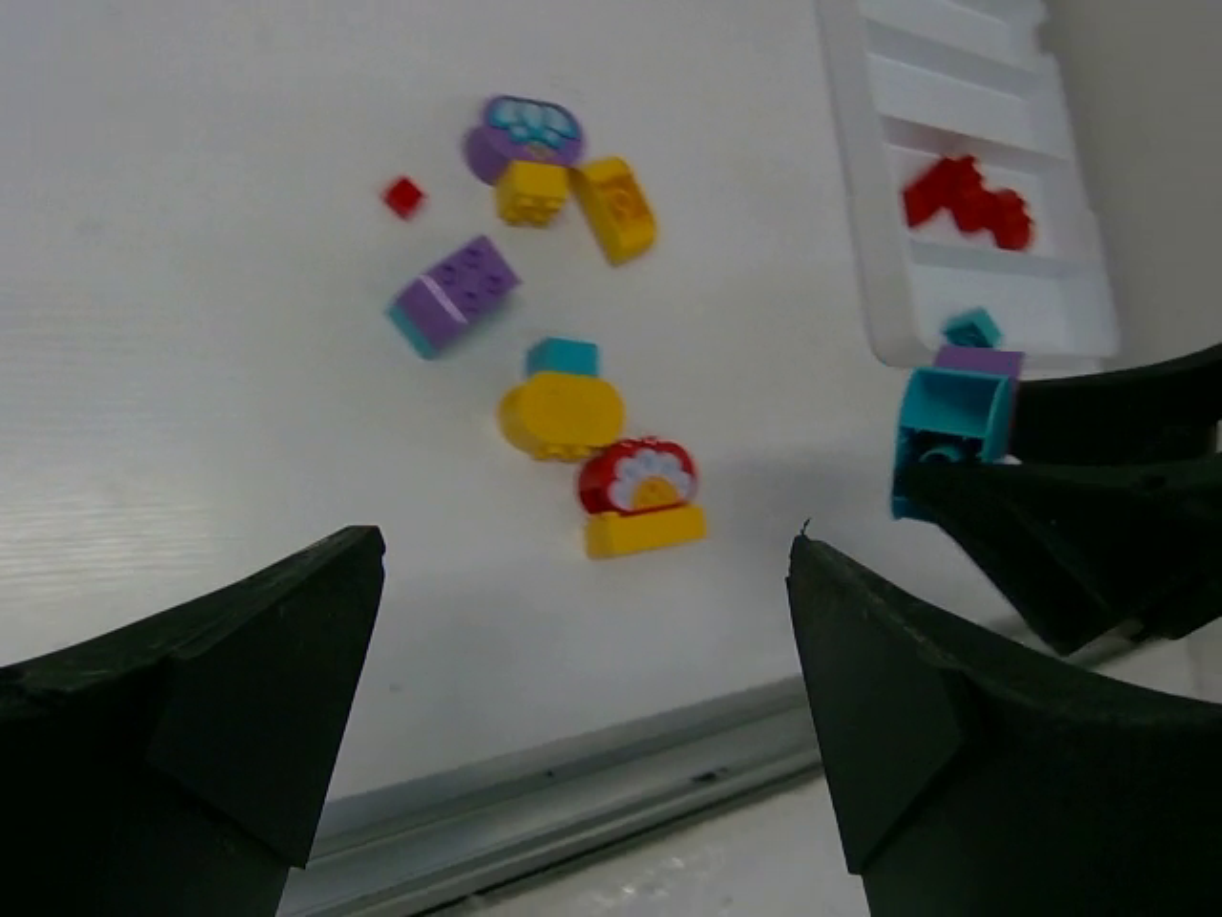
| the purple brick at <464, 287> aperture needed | 32 mm |
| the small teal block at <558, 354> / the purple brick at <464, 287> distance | 60 mm |
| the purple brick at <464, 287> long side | 57 mm |
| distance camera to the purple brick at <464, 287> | 371 mm |
